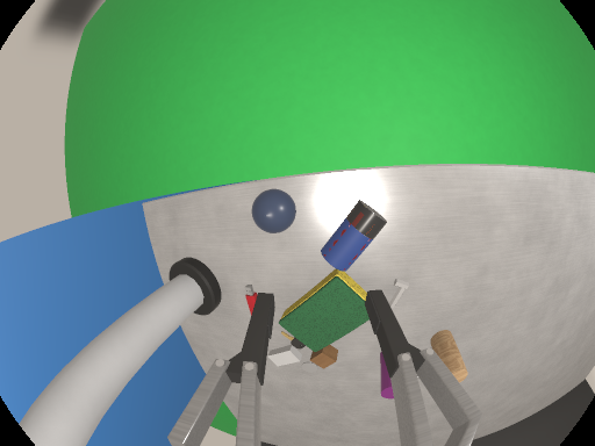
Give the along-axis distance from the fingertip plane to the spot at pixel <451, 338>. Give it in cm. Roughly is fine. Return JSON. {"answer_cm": 1}
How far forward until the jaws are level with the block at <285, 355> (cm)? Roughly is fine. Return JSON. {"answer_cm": 6}
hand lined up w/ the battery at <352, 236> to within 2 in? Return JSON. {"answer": true}
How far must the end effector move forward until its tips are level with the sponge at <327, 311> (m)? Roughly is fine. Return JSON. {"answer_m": 0.05}
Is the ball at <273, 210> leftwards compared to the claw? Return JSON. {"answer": true}
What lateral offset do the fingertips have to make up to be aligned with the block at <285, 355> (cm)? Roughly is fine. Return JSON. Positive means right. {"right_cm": -3}
